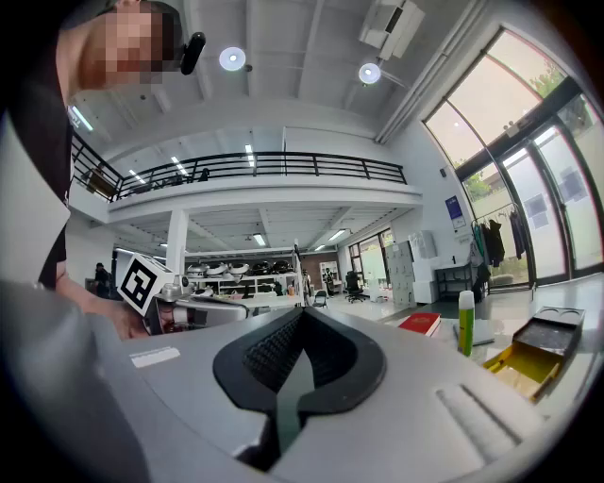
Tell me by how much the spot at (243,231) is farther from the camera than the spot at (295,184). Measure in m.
About 1.63 metres
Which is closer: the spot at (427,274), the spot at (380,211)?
The spot at (427,274)
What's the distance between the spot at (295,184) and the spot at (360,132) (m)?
About 3.10 metres
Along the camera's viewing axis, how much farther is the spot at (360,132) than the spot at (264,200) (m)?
About 1.26 metres
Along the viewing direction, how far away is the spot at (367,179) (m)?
About 2.94 metres
